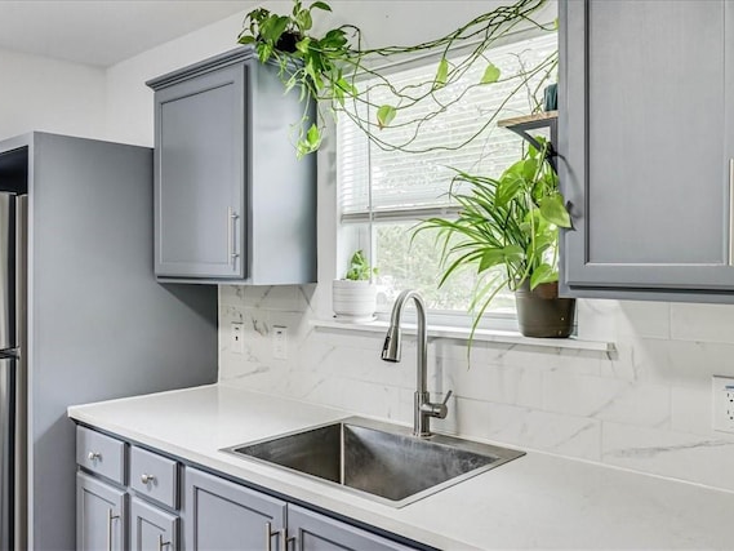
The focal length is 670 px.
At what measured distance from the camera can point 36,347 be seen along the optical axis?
2.35 metres

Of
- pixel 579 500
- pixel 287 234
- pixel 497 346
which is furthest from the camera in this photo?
pixel 287 234

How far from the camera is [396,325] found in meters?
1.84

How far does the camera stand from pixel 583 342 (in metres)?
1.75

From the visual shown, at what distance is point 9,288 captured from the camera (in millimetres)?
2414

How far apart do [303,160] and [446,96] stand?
1.97 ft

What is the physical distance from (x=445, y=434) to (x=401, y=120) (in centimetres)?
103

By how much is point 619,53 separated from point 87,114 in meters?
2.96

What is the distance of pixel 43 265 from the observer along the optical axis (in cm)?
236

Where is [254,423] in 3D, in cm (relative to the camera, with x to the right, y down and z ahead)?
(-36, 48, 218)

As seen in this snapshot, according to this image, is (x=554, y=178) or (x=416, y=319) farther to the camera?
(x=416, y=319)

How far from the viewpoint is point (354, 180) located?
2412 mm

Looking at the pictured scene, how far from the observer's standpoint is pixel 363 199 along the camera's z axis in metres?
2.38

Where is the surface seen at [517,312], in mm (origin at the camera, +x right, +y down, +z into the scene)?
(410, 102, 1840)

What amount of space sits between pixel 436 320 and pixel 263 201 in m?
0.72

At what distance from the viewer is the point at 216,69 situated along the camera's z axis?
7.75 ft

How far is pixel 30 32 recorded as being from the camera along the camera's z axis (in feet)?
9.90

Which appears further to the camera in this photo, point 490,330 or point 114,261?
point 114,261

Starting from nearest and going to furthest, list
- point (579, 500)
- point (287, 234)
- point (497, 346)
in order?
point (579, 500)
point (497, 346)
point (287, 234)

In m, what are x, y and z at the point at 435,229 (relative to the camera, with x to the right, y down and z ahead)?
(0.22, -0.15, 2.18)

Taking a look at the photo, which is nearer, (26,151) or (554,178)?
(554,178)

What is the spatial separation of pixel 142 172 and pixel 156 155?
93mm

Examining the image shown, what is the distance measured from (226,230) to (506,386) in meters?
1.08
